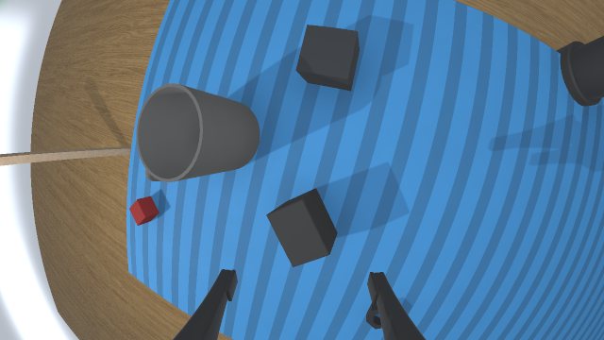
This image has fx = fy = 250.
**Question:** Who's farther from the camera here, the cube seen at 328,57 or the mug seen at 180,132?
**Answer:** Given the cube seen at 328,57 and the mug seen at 180,132, the farther one from the lens is the mug.

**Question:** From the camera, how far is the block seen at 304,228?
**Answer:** The block seen at 304,228 appears at a camera distance of 219 millimeters.

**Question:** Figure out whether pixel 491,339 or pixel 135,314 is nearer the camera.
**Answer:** Comparing how far pixel 135,314 and pixel 491,339 are from the camera, the nearer is pixel 491,339.

